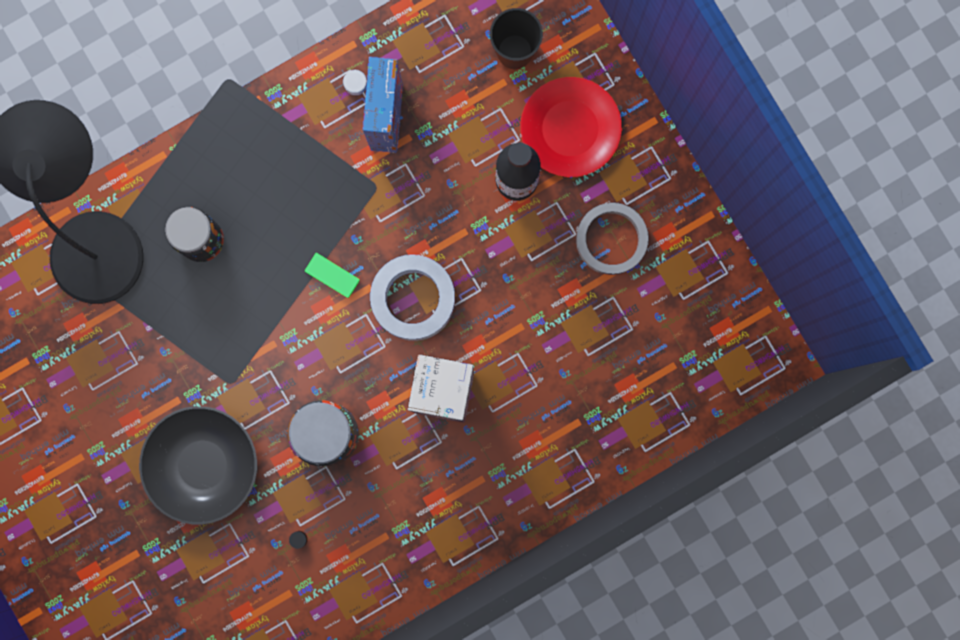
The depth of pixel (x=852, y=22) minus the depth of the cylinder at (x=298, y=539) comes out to 2.6 ft.
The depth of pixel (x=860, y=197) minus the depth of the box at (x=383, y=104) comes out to 2.8 ft.
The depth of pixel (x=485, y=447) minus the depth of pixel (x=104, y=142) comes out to -2.4 ft.
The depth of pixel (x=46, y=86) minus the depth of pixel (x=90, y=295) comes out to 2.5 ft.
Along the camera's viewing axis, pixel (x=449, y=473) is 8.5 ft out.
